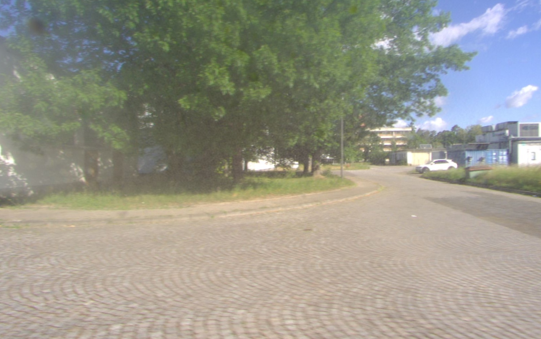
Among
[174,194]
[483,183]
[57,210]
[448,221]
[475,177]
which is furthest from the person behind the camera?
[475,177]

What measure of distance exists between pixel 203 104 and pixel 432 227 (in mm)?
6649

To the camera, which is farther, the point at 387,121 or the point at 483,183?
the point at 387,121

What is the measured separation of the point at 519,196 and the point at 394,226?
10.8 meters

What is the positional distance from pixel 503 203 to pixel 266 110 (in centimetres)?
905

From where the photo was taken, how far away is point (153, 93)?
10.1m

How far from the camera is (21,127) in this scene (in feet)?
29.9

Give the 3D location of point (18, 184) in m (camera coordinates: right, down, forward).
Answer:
(-8.83, 0.51, 12.58)

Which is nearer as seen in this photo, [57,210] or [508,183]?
[57,210]

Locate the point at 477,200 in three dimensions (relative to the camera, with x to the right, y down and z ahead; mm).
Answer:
(7913, 1152, 12472)

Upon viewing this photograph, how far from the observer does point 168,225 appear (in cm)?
883

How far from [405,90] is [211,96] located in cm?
1740

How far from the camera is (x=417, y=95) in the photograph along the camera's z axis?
23563mm

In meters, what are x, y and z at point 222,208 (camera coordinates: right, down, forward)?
(-1.53, 1.18, 11.02)

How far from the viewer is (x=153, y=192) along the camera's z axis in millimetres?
12744

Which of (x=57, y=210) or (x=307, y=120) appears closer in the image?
(x=57, y=210)

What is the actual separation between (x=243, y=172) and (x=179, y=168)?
20.4ft

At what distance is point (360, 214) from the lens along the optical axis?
32.6 feet

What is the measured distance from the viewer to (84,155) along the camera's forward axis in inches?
645

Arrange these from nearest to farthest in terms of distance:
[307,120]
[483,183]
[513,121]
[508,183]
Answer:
[307,120], [508,183], [483,183], [513,121]

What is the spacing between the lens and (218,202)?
1185 centimetres

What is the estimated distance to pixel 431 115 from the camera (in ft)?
75.4

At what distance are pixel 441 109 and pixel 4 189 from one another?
80.2 ft
